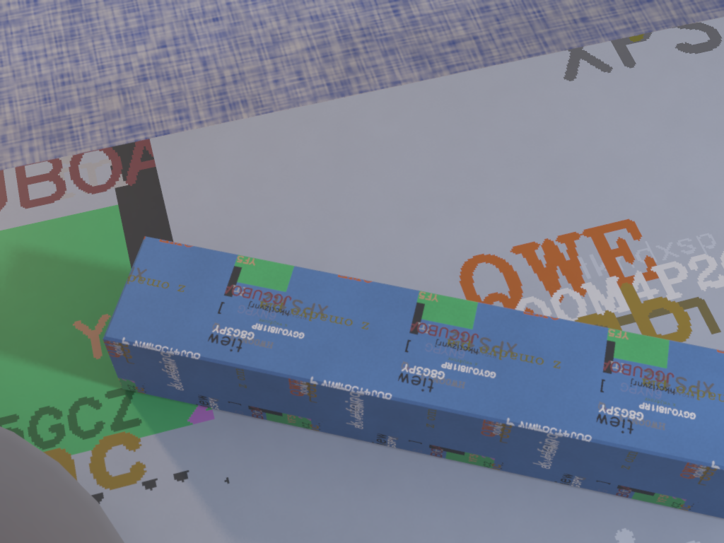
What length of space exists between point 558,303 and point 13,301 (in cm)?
19.6

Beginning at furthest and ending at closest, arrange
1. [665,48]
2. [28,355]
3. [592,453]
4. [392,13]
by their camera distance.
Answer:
[392,13], [665,48], [28,355], [592,453]

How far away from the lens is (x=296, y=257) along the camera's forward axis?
1.343 feet

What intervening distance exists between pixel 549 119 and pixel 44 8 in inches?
44.39

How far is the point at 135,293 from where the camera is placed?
0.358 metres

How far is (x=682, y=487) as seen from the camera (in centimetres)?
34.3

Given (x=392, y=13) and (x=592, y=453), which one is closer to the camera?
(x=592, y=453)

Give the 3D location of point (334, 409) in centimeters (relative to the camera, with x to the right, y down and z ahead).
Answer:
(-0.9, 4.4, 35.3)

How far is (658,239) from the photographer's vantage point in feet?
1.358

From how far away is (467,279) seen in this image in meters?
0.404

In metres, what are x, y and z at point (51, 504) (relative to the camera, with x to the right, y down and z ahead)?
(-0.094, 0.071, 0.338)

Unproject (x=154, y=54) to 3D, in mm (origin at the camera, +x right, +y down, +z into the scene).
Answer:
(-259, -271, 1384)

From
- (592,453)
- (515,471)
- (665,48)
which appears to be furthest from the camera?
(665,48)

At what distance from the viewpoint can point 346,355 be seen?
1.134 feet

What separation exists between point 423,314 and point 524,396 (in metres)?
0.041

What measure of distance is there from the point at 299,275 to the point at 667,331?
134 mm

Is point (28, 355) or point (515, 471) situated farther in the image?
point (28, 355)

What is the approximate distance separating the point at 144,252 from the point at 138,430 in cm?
6.0

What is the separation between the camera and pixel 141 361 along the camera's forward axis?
1.171ft

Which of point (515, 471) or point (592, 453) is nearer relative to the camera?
point (592, 453)

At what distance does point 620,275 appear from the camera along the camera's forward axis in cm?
40.5

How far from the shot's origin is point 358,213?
1.377ft

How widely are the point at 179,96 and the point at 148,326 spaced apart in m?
1.033
